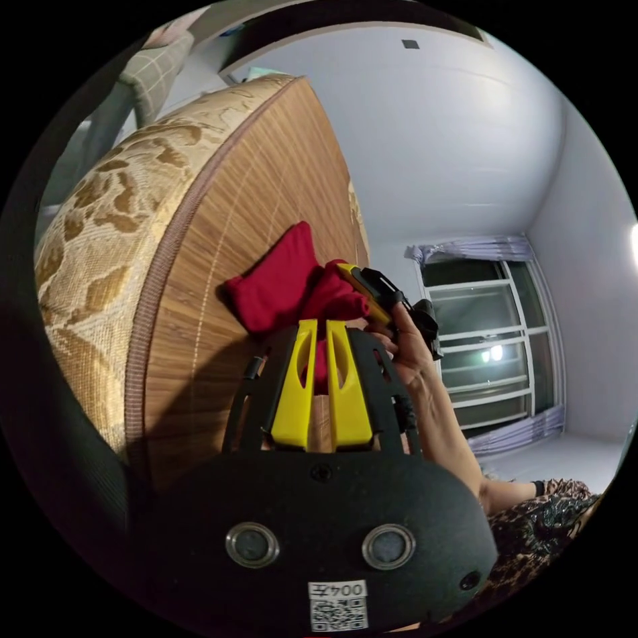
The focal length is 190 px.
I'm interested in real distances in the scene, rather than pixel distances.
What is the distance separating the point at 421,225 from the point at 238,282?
397.8 cm

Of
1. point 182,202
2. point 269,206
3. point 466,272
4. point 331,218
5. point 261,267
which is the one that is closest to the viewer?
point 182,202

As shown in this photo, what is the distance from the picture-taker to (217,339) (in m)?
0.20

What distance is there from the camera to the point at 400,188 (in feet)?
7.78

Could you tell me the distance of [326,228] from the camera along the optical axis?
717 mm

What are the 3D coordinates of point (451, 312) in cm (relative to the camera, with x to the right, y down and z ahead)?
(262.5, -15.4, 322.2)

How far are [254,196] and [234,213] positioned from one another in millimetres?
79

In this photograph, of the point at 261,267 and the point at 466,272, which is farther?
the point at 466,272

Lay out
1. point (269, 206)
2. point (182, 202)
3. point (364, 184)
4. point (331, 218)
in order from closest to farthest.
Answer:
1. point (182, 202)
2. point (269, 206)
3. point (331, 218)
4. point (364, 184)

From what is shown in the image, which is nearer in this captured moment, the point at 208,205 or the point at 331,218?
the point at 208,205

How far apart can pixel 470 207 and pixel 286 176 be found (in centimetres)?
374.8

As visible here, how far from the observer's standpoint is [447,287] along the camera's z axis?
10.706ft

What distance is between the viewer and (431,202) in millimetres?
2532

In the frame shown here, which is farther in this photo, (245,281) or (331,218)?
(331,218)

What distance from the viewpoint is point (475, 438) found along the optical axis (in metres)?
2.21

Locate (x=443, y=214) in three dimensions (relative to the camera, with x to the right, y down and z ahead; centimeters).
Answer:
(223.6, -191.7, 271.1)

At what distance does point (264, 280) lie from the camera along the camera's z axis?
0.899ft

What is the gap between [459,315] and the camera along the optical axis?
3.14 meters

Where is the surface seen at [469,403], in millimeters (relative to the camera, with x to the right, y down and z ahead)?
(2773, 1520, 2603)

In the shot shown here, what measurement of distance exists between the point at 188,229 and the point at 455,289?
13.891ft

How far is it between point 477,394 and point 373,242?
3.67 m

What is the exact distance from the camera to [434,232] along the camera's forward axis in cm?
322.8

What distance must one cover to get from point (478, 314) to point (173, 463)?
4365 mm
